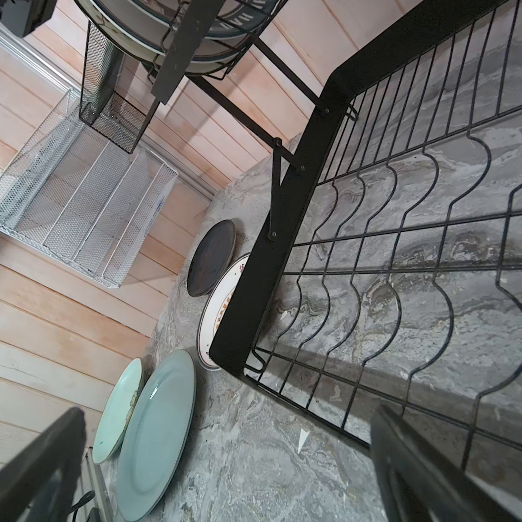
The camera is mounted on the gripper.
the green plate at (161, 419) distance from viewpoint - 48 cm
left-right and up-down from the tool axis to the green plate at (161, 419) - left 10 cm, down 35 cm
